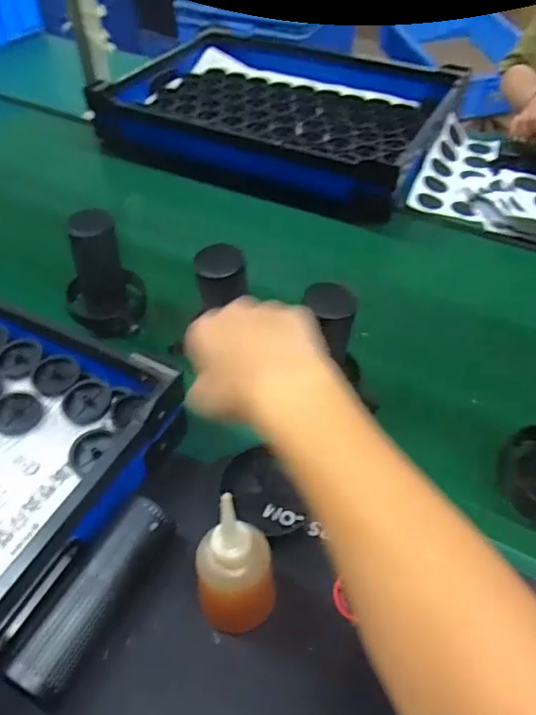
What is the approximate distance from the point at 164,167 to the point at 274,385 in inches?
38.20

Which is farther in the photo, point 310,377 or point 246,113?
point 246,113

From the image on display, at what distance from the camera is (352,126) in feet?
3.604

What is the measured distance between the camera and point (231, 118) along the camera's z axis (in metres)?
1.137

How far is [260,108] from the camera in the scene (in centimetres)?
116.6

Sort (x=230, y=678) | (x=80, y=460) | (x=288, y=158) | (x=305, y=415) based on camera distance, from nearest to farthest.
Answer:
(x=305, y=415) → (x=230, y=678) → (x=80, y=460) → (x=288, y=158)

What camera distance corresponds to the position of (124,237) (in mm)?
1358

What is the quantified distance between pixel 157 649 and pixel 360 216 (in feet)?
2.374

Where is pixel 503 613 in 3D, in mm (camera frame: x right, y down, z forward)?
(98, 106, 230)

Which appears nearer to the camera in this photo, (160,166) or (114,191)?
(160,166)

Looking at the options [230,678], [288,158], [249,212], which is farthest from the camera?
[249,212]

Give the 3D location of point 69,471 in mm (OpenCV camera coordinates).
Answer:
(-196, 112, 547)

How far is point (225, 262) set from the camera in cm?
58.2

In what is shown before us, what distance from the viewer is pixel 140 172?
1.189 m

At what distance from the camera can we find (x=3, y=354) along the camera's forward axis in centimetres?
65.4

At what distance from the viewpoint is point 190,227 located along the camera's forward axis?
3.976ft

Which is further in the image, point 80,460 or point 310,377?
point 80,460

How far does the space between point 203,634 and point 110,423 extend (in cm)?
23.0

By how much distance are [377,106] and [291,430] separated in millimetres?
1082

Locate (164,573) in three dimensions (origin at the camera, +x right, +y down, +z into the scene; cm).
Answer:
(-9.2, 19.3, 49.6)

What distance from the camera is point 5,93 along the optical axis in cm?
144.0

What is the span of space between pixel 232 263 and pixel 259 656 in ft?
1.207

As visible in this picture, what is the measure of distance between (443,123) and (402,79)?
0.849 ft
